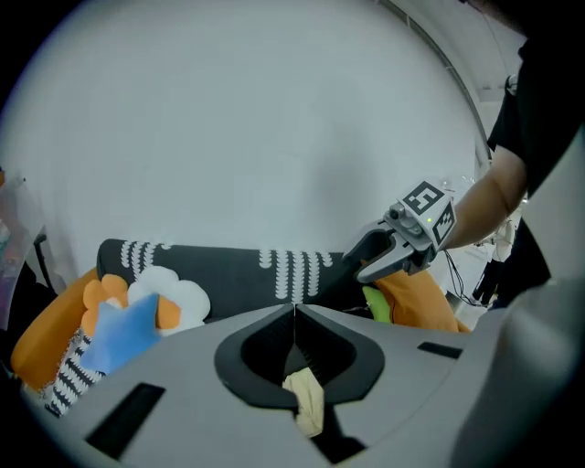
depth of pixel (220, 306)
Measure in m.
0.470
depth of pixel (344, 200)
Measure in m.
0.578
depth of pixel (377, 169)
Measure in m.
0.569
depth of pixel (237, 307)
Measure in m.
0.489
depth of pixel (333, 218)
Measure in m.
0.593
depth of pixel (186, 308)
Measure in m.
0.368
